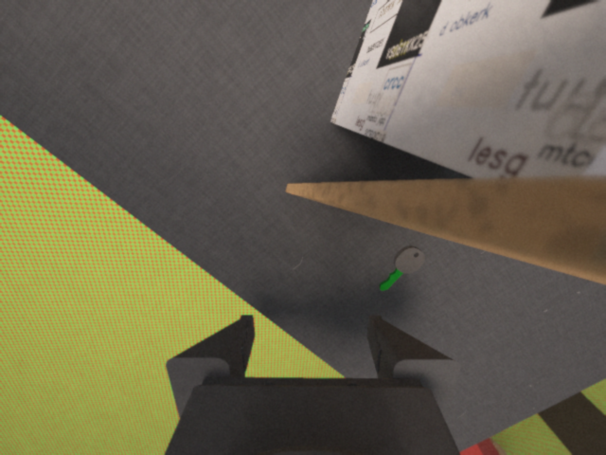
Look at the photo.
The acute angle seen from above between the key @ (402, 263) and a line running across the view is 54 deg.
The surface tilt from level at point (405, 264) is 0 deg.
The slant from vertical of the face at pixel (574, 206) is 0 deg.
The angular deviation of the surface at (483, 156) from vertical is 0 deg.
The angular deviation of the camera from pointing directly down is 26 deg.
